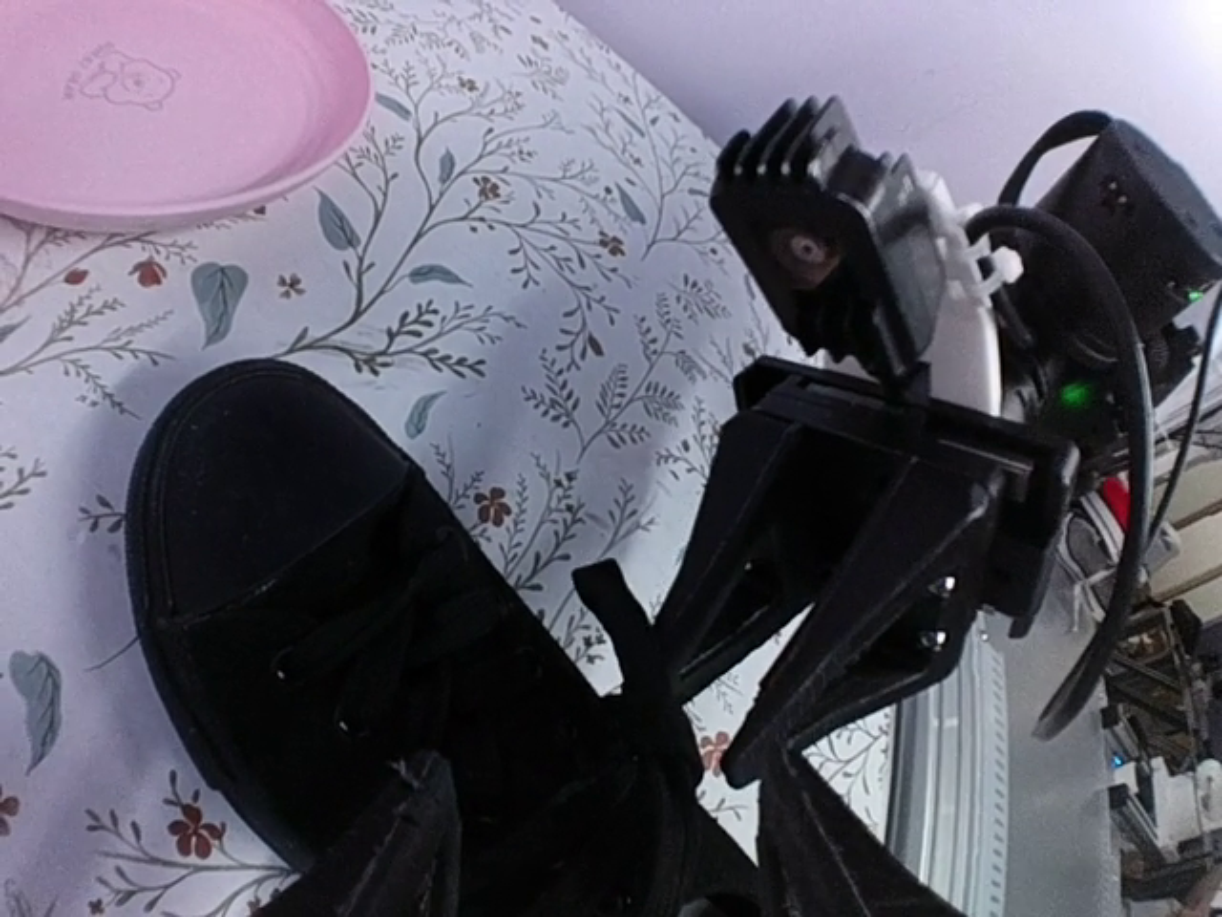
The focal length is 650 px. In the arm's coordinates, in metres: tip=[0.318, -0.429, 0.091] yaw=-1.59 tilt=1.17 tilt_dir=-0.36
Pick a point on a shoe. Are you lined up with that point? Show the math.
Shoe: at (329, 629)
Where the gripper would land if lowered vertically: (493, 790)
Gap right in the picture ≈ -0.037 m
Gap up in the picture ≈ 0.027 m
Picture right, in the arm's axes = (cos(yaw), sin(yaw)) = (cos(-1.59), sin(-1.59)) = (-0.019, -1.000)
Picture up, in the arm's axes = (-sin(yaw), cos(yaw)) = (1.000, -0.019)
Move = gap right × picture right + gap up × picture up = -0.037 × (-0.019, -1.000) + 0.027 × (1.000, -0.019) = (0.028, 0.036) m
Target = tip + move = (0.318, -0.429) + (0.028, 0.036) = (0.346, -0.393) m
Distance to move = √(0.028² + 0.036²) = 0.046 m
Lined up (within 0.02 m)? 0.046 ≥ 0.02, so no
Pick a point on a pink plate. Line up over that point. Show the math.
Pink plate: at (155, 113)
Where the gripper would land if lowered vertically: (493, 790)
Gap right in the picture ≈ -0.151 m
Gap up in the picture ≈ 0.195 m
Picture right, in the arm's axes = (cos(yaw), sin(yaw)) = (cos(-1.59), sin(-1.59)) = (-0.019, -1.000)
Picture up, in the arm's axes = (-sin(yaw), cos(yaw)) = (1.000, -0.019)
Move = gap right × picture right + gap up × picture up = -0.151 × (-0.019, -1.000) + 0.195 × (1.000, -0.019) = (0.198, 0.147) m
Target = tip + move = (0.318, -0.429) + (0.198, 0.147) = (0.516, -0.282) m
Distance to move = √(0.198² + 0.147²) = 0.247 m
Already lined up (within 0.02 m)? 0.247 ≥ 0.02, so no
